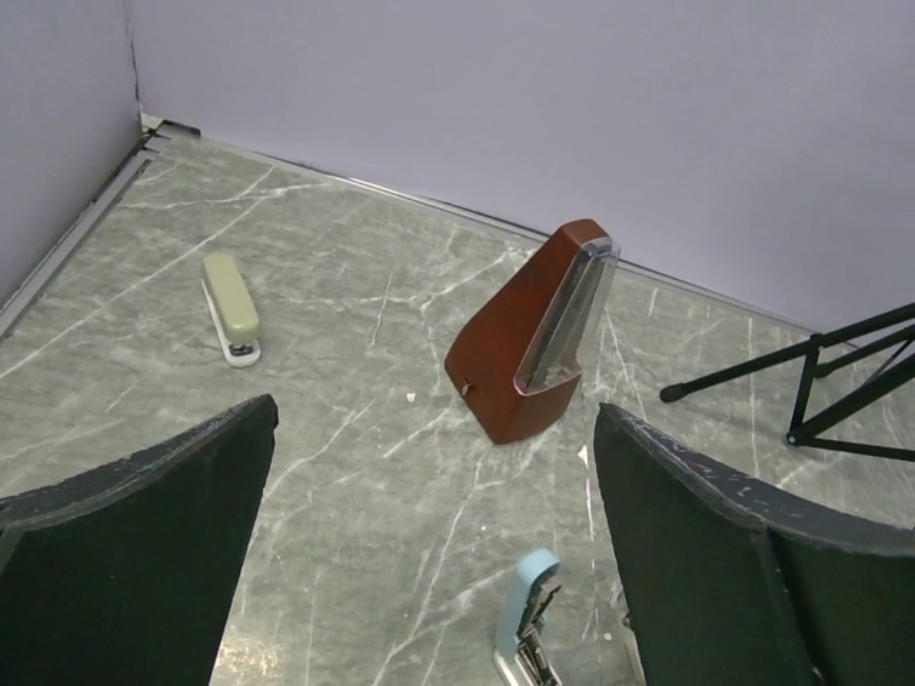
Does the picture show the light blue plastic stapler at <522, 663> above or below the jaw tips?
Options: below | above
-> below
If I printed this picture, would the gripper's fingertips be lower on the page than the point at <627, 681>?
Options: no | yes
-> no
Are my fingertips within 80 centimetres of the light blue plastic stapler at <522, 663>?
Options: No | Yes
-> Yes
